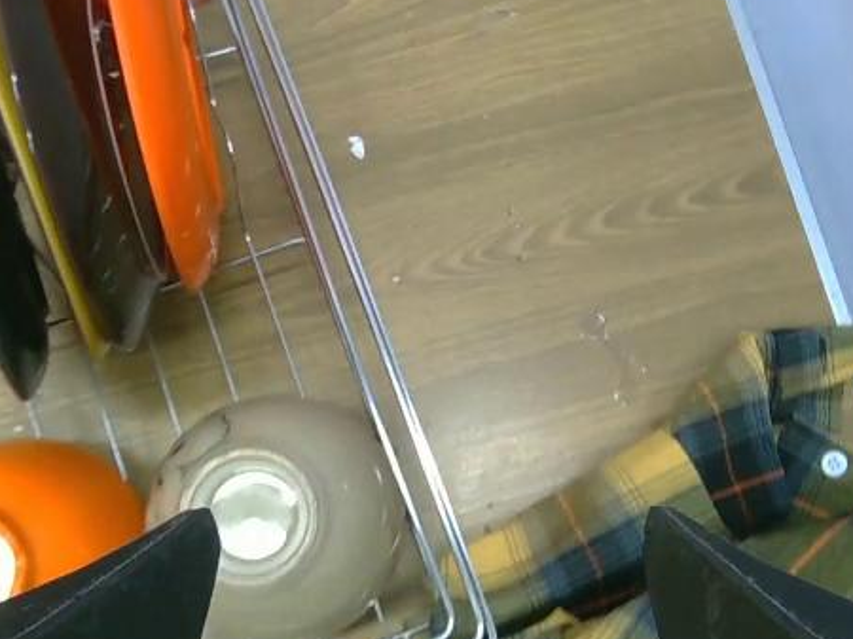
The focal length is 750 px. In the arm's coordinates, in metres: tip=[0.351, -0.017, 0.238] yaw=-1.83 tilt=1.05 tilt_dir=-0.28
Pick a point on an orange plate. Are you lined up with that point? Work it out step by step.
Orange plate: at (152, 21)
Spot straight below the gripper: (432, 548)
Gap right in the image ~ -0.089 m
Gap up in the image ~ 0.168 m
Image right, in the arm's axes = (cos(yaw), sin(yaw)) = (cos(-1.83), sin(-1.83)) = (-0.256, -0.967)
Image up, in the arm's axes = (-sin(yaw), cos(yaw)) = (0.967, -0.256)
Move = gap right * image right + gap up * image up = -0.089 * (-0.256, -0.967) + 0.168 * (0.967, -0.256) = (0.185, 0.043) m
New position = tip + move = (0.351, -0.017) + (0.185, 0.043) = (0.536, 0.026) m
Length of the move = sqrt(0.185**2 + 0.043**2) = 0.190 m
Lined up (within 0.02 m)? 0.190 >= 0.02, so no
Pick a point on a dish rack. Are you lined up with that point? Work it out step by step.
Dish rack: at (131, 395)
Spot straight below the gripper: (432, 548)
Gap right in the image ~ -0.150 m
Gap up in the image ~ 0.077 m
Image right, in the arm's axes = (cos(yaw), sin(yaw)) = (cos(-1.83), sin(-1.83)) = (-0.256, -0.967)
Image up, in the arm's axes = (-sin(yaw), cos(yaw)) = (0.967, -0.256)
Move = gap right * image right + gap up * image up = -0.150 * (-0.256, -0.967) + 0.077 * (0.967, -0.256) = (0.113, 0.125) m
New position = tip + move = (0.351, -0.017) + (0.113, 0.125) = (0.464, 0.108) m
Length of the move = sqrt(0.113**2 + 0.125**2) = 0.169 m
Lined up (within 0.02 m)? 0.169 >= 0.02, so no
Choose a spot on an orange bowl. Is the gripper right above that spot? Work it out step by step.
Orange bowl: at (4, 518)
Spot straight below the gripper: (432, 548)
Gap right in the image ~ -0.164 m
Gap up in the image ~ 0.011 m
Image right, in the arm's axes = (cos(yaw), sin(yaw)) = (cos(-1.83), sin(-1.83)) = (-0.256, -0.967)
Image up, in the arm's axes = (-sin(yaw), cos(yaw)) = (0.967, -0.256)
Move = gap right * image right + gap up * image up = -0.164 * (-0.256, -0.967) + 0.011 * (0.967, -0.256) = (0.053, 0.156) m
New position = tip + move = (0.351, -0.017) + (0.053, 0.156) = (0.404, 0.139) m
Length of the move = sqrt(0.053**2 + 0.156**2) = 0.165 m
Lined up (within 0.02 m)? 0.165 >= 0.02, so no
